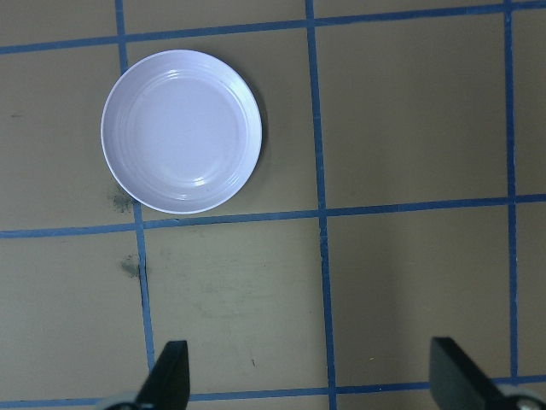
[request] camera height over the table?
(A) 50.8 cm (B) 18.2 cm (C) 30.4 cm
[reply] A
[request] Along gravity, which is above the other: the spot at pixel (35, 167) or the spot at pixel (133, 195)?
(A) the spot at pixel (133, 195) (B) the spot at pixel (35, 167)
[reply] A
